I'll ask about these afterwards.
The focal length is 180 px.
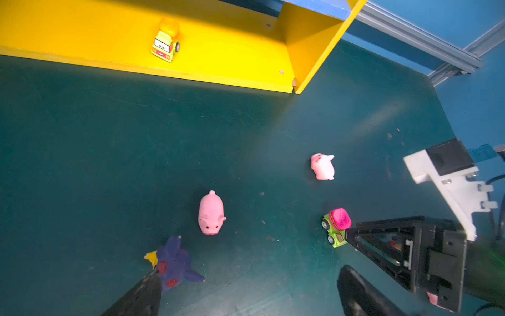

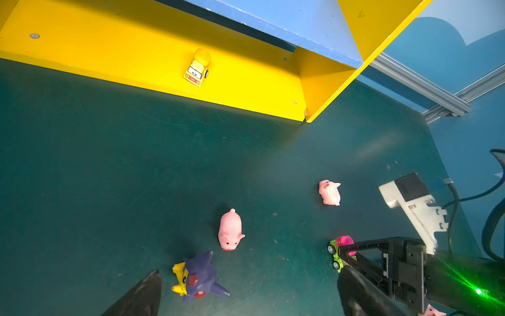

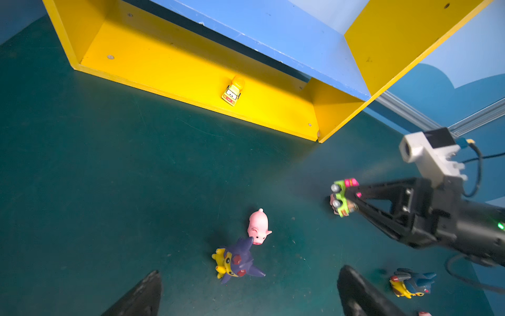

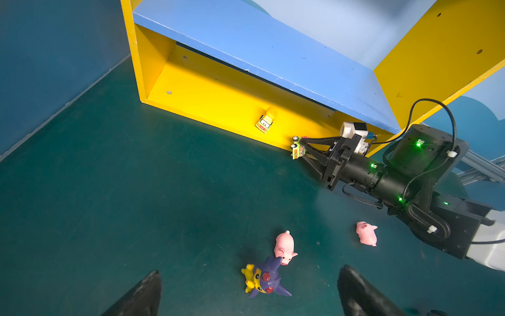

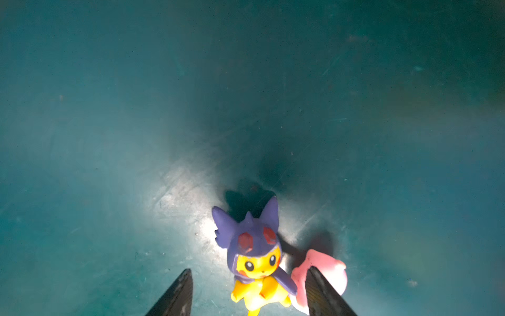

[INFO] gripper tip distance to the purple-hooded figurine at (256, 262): 11 mm
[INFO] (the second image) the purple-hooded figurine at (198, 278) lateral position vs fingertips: 46 mm to the left
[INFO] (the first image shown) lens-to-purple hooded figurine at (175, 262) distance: 154 mm
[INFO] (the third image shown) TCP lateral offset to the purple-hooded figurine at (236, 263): 12 mm to the left
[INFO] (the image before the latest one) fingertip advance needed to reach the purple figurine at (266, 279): 82 mm
